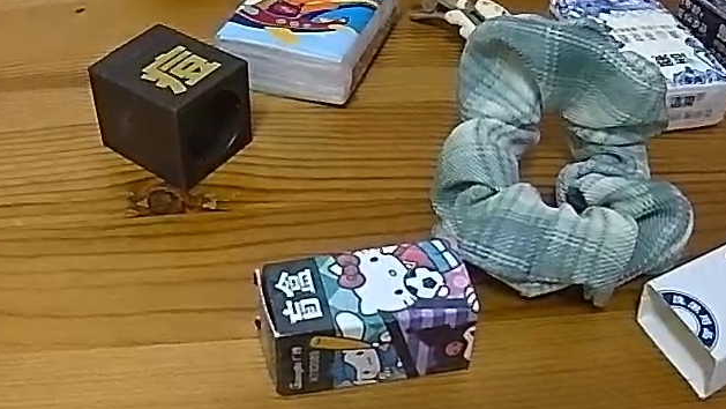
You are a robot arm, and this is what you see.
Question: Relative position in the image: is the green scrunchie at (619, 225) right or left of the dark cube at (170, 95)?
Answer: right

Question: I need to know whether the dark cube at (170, 95) is too wide for fingers that open to 3.6 inches. Is it?
Answer: no

Question: If the dark cube at (170, 95) is your reference, is the green scrunchie at (619, 225) up or down in this image?
Answer: down

